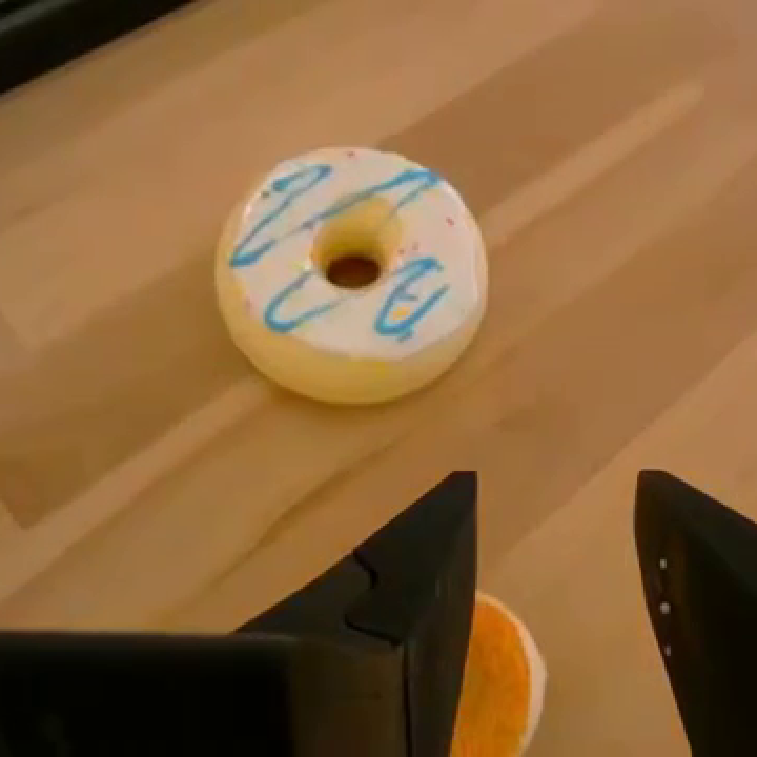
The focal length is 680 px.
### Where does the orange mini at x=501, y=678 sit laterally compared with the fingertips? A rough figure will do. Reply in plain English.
Compared with the fingertips, the orange mini at x=501, y=678 sits off to the side by 3 millimeters left.

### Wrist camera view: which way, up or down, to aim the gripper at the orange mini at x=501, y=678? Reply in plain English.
Judging by the wrist camera, the tool tip reaches alignment with the orange mini at x=501, y=678 by moving down.

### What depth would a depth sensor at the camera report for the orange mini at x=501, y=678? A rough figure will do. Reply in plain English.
The camera's distance to the orange mini at x=501, y=678 comes out to 174 millimeters.

